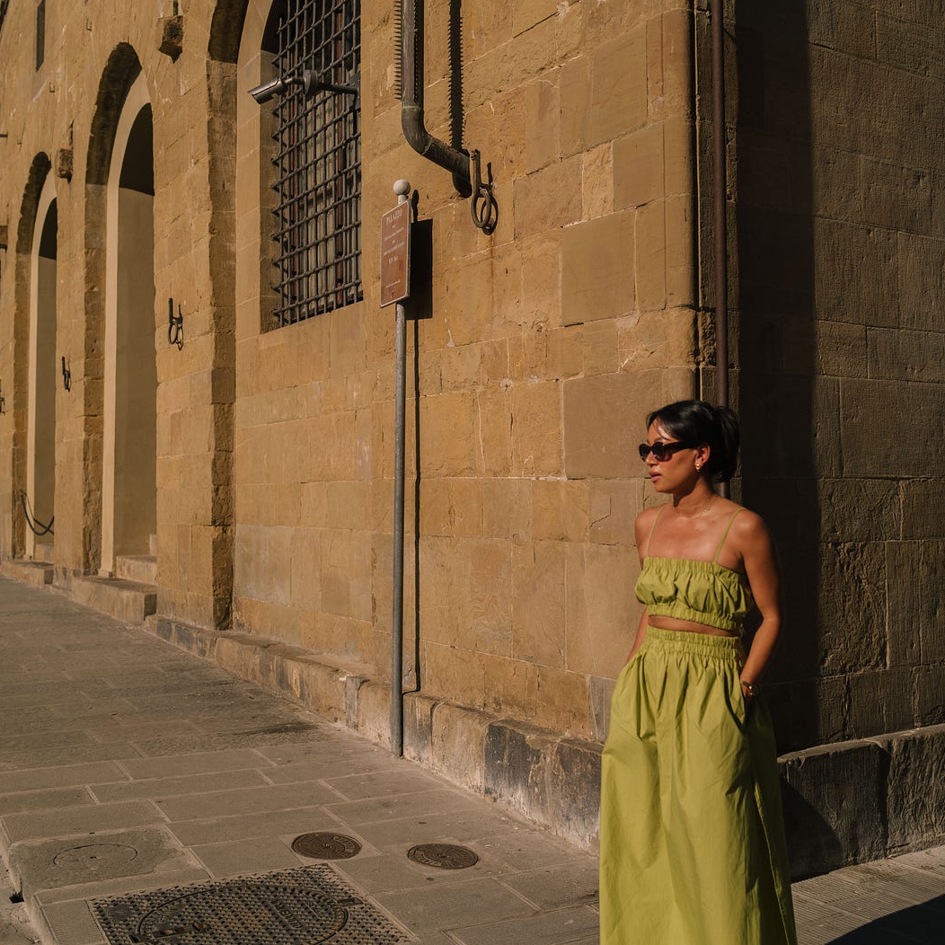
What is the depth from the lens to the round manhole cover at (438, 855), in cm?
489.1
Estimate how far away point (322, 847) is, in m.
4.988
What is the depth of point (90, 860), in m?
4.809
